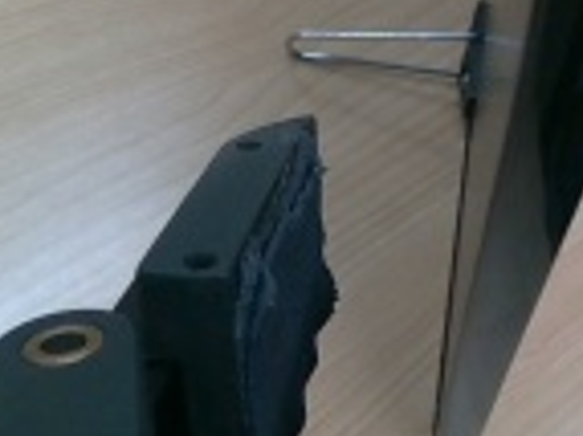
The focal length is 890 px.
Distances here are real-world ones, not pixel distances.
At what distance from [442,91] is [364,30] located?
0.129 ft

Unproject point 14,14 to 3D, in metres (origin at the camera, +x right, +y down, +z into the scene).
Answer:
(-0.093, -0.071, 0.321)

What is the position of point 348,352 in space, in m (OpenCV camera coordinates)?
(0.020, 0.045, 0.299)

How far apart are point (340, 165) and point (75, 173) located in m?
0.090

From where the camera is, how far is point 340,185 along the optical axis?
12.66 inches

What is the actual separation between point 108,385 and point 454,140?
28.5 cm

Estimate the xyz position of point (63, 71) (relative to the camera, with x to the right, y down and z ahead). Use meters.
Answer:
(-0.076, -0.050, 0.316)

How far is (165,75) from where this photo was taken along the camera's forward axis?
324 millimetres

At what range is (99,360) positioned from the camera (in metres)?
0.072

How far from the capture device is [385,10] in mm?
357

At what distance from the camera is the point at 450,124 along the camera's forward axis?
1.123 ft

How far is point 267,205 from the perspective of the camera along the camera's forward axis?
0.089 metres

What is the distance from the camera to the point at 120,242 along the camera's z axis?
298mm

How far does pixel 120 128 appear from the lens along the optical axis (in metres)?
0.313

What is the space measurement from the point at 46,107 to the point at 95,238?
0.049m

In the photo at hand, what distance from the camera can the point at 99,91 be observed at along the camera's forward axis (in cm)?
31.7
